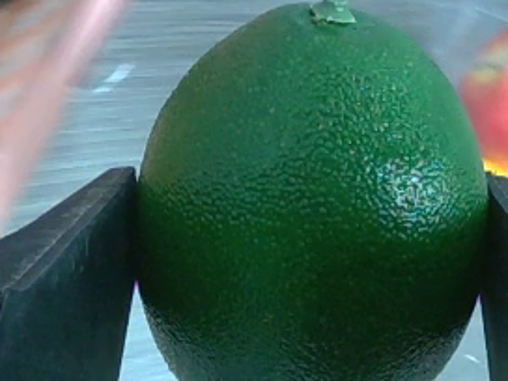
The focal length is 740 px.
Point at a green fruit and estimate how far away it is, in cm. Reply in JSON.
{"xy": [312, 223], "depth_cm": 10.9}
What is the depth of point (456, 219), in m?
0.12
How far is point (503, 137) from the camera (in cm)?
39.1
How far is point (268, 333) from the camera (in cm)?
11.2
